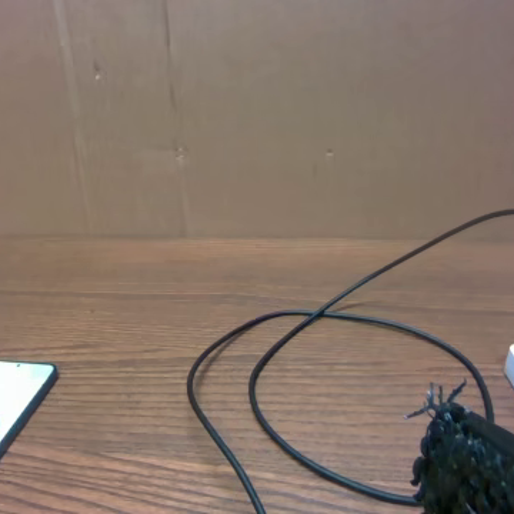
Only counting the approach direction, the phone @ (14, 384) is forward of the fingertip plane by 23 centimeters.
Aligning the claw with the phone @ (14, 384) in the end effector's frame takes 16 centimeters left and 19 centimeters down.
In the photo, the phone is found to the left of the gripper.
